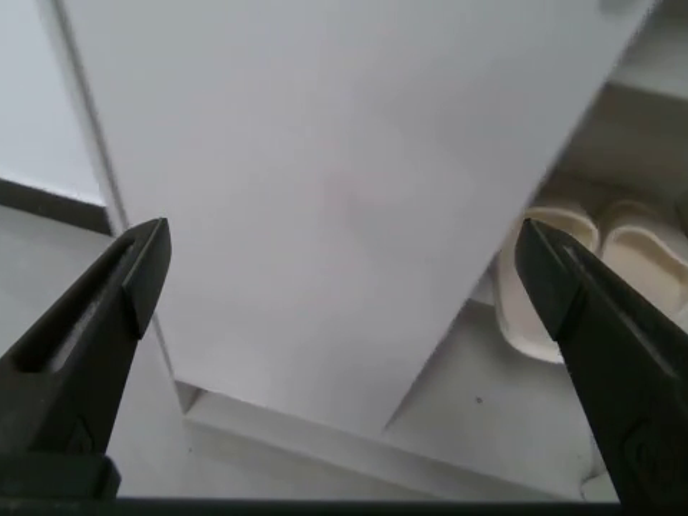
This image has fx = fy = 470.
1. For the spot at pixel (69, 135) and the spot at pixel (141, 105), whose distance to the camera is larger? Tell me briefly.
My answer is the spot at pixel (69, 135).
2. For the spot at pixel (175, 347) and the spot at pixel (284, 131), whose distance to the camera is larger? Tell me briefly.
My answer is the spot at pixel (175, 347).
3. For the spot at pixel (578, 185) and the spot at pixel (240, 134), whose distance to the camera is larger? Tell me briefly.
My answer is the spot at pixel (578, 185).
4. how far is it the spot at pixel (175, 347) to the spot at pixel (69, 135)
Round it. Tell me briefly.
I'd say 0.42 m.
